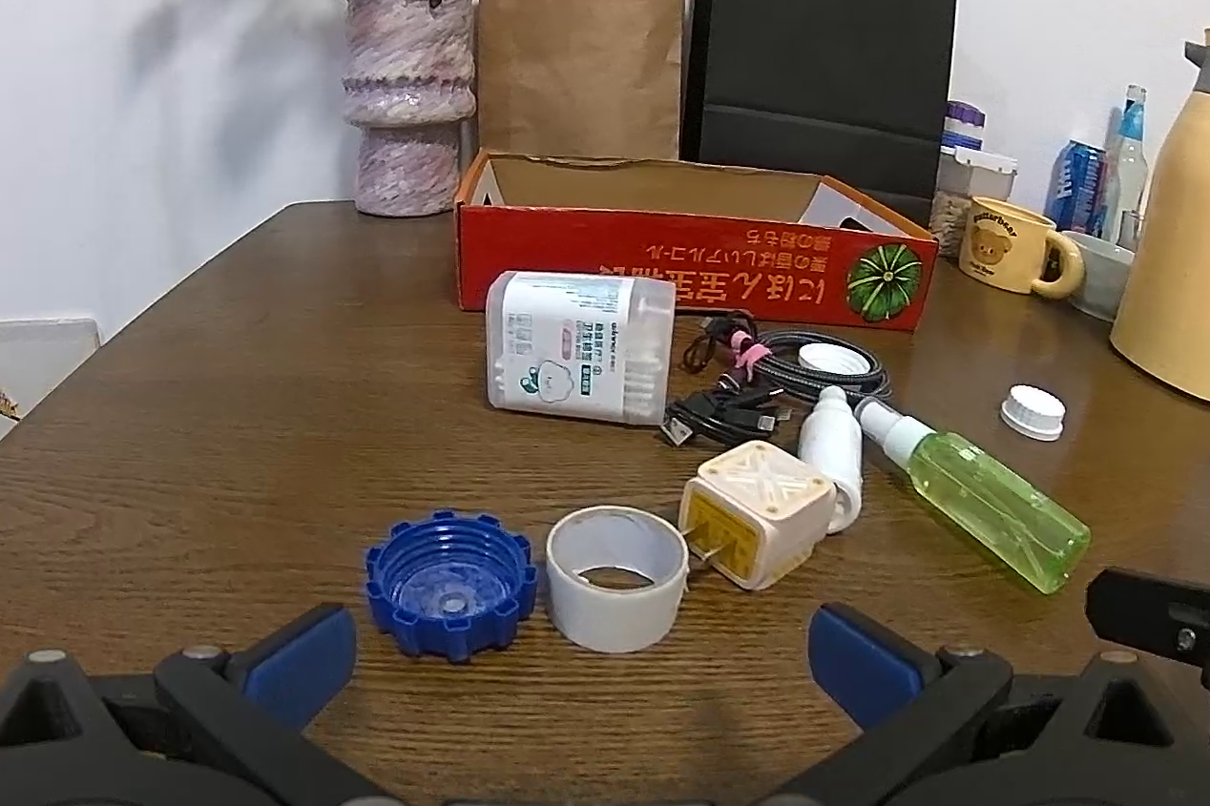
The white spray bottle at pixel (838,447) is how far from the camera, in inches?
Its depth is about 11.0 inches.
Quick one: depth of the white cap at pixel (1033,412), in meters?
0.351 meters, roughly.
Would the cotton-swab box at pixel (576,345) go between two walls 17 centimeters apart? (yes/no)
Yes
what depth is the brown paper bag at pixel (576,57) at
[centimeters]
Around 63.6 centimeters.
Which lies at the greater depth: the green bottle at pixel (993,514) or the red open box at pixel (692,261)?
The red open box.
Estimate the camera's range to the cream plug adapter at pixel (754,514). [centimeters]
Around 23.0 centimeters.
